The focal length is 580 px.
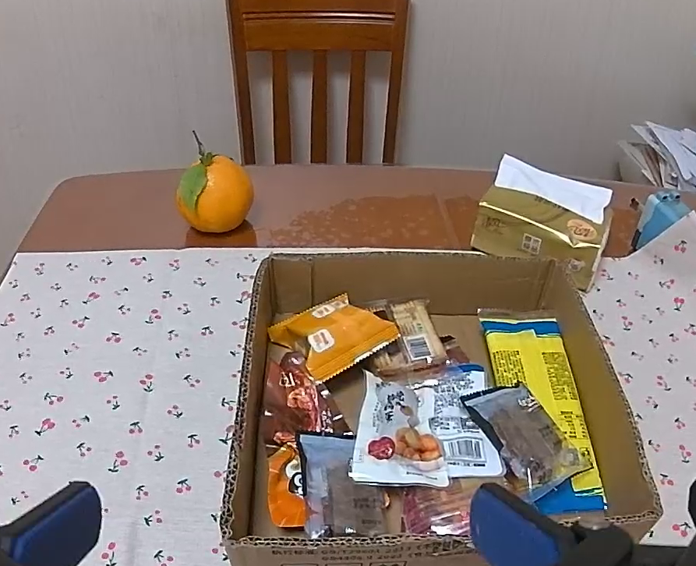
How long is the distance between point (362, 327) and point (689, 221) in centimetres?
37.8

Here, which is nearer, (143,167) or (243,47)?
(243,47)

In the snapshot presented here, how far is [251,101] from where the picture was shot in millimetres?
1193

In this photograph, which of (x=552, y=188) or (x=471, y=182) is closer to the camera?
(x=552, y=188)

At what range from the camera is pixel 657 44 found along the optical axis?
120.5 centimetres

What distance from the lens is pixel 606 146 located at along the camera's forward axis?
1389 millimetres

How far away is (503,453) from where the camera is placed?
350mm

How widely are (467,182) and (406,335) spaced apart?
12.97 inches

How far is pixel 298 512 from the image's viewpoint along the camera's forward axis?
31.5 centimetres

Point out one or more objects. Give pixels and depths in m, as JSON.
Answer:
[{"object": "orange fruit", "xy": [215, 198], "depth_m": 0.552}, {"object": "white nut packet", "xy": [398, 432], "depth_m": 0.351}, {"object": "shallow cardboard box", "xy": [355, 564], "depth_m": 0.276}, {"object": "orange packet", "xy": [332, 334], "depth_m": 0.400}, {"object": "long yellow-blue packet", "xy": [538, 381], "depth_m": 0.406}, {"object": "gold tissue pack", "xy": [542, 225], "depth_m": 0.532}]

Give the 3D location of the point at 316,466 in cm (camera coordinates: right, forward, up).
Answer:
(-1.7, 32.9, -10.7)

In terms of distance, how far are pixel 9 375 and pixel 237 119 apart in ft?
2.987

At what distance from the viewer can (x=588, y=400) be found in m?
0.392

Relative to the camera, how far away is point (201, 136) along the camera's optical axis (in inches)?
52.17

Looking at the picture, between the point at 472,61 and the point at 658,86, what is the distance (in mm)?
508

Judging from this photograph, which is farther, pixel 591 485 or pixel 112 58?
pixel 112 58

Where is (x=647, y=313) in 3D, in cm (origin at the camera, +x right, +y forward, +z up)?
(30.1, 52.7, -2.3)

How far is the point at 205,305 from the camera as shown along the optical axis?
50.0 cm
